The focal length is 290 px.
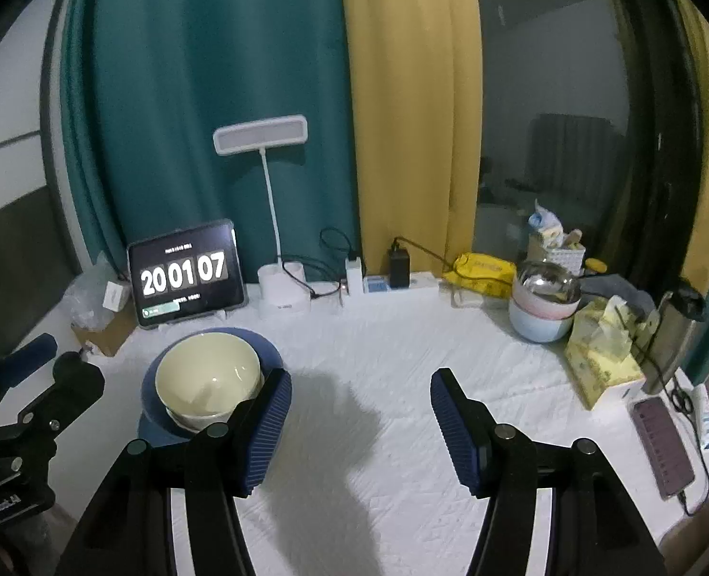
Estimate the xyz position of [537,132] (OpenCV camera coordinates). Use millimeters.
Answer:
(532, -460, 651)

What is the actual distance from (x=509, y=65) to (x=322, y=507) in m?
0.975

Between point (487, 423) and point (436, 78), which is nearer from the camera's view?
point (487, 423)

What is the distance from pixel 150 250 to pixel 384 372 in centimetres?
51.1

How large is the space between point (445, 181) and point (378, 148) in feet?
0.433

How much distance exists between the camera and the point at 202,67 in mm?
389

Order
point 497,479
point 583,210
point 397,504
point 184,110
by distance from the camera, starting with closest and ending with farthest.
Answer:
point 497,479
point 397,504
point 184,110
point 583,210

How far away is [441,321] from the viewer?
1.619ft

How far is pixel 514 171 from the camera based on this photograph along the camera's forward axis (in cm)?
69.6

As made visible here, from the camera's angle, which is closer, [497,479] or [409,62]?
[497,479]

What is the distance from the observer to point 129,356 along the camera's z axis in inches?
17.11

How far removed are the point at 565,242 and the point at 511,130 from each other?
1.238ft

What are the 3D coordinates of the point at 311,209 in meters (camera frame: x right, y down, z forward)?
(-0.083, -0.152, 0.552)

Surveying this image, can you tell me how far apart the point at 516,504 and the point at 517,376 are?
380 millimetres

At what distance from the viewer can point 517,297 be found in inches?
15.57

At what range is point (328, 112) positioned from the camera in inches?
18.34

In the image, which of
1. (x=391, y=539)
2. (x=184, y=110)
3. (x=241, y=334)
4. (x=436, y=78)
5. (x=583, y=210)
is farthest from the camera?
(x=583, y=210)

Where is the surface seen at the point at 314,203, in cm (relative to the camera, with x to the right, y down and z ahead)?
(-7.7, -16.3, 54.7)

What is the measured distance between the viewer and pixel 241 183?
50.9cm

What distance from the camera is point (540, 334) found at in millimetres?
378

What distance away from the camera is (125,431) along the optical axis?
0.977ft

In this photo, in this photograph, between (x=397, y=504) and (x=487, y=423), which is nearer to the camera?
(x=487, y=423)

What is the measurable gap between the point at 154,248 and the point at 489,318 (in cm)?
66.4
